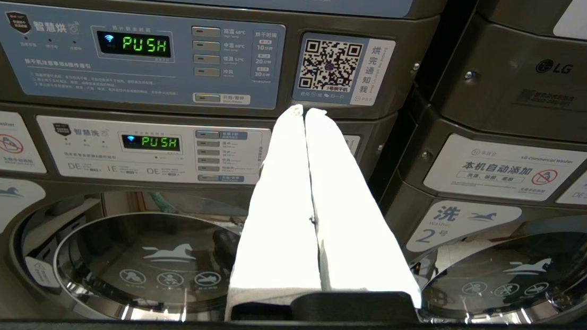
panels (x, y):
(173, 75)
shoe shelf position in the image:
Shoe shelf not found
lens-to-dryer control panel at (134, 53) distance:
14.0 in
